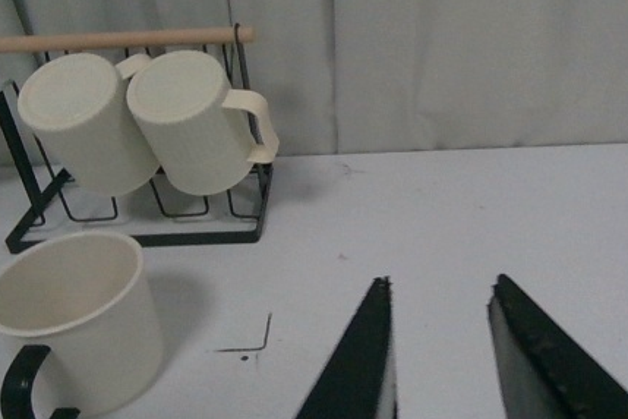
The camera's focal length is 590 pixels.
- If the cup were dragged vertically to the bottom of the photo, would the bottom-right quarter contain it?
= no
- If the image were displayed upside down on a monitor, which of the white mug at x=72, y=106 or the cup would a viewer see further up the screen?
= the cup
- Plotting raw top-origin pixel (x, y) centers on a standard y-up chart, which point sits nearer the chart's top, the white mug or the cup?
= the cup
